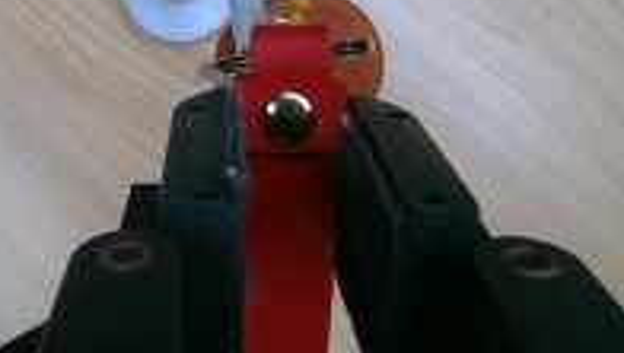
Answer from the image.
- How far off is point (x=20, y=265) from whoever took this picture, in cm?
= 34
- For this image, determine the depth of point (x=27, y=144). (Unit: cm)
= 34
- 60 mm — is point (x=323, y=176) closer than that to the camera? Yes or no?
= No.
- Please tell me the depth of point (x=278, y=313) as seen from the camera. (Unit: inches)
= 5
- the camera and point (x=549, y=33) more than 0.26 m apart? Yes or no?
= Yes.
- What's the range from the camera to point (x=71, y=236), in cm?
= 35
